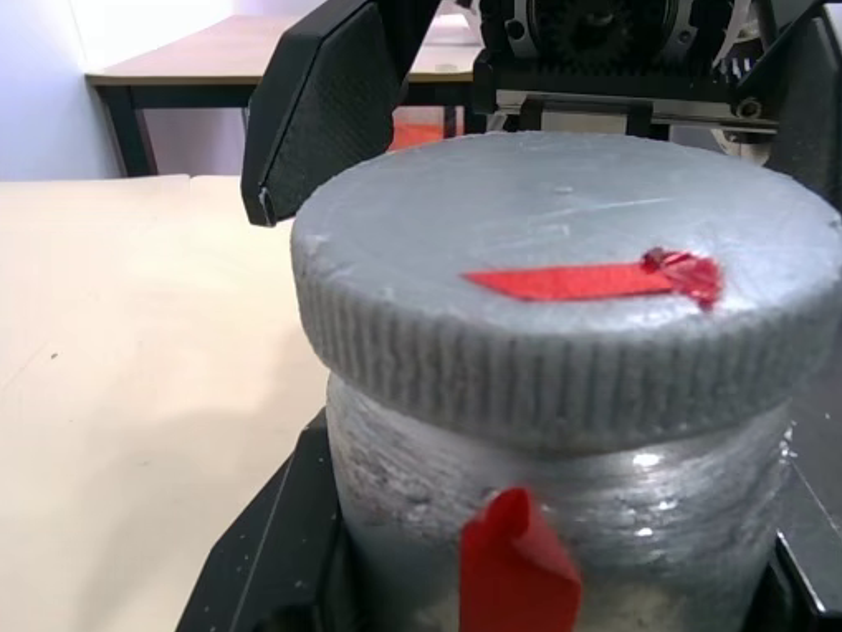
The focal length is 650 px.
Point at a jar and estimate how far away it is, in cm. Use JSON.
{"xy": [667, 545], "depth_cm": 5.5}
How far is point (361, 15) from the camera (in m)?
0.114
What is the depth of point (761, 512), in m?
0.059
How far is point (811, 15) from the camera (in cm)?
10.4
